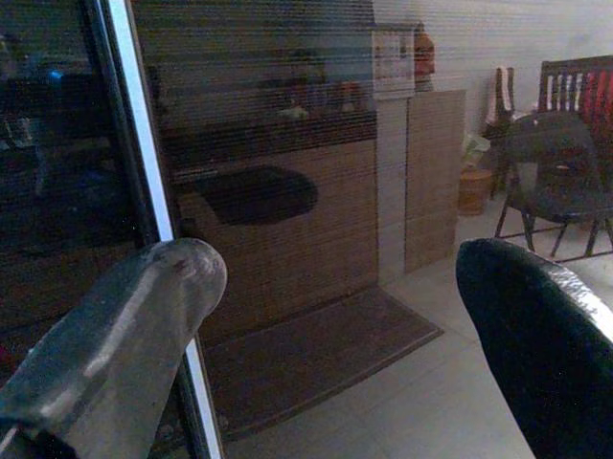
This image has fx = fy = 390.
Q: Distance between the spot at 579,339 and the spot at 217,299 please
Use cm. No need to be exact. Write numbers in words.
A: Eight centimetres.
Q: Measured from the camera, is the spot at 579,339 farther than the spot at 460,287?
A: No.
Q: Can you tell me which is farther away, the spot at 217,299 or the spot at 511,287?
A: The spot at 217,299.
Q: Of the spot at 557,310 and the spot at 474,320, which one is farther from the camera?
A: The spot at 474,320.
Q: I'd like to know the distance between the spot at 511,287 and the spot at 460,287. Use cm. No need to be exact. Write numbers in words.
A: Two centimetres.
Q: Find the depth of the spot at 522,310. Use cm. No need to be exact. Write numbers in words.
A: Seven centimetres.
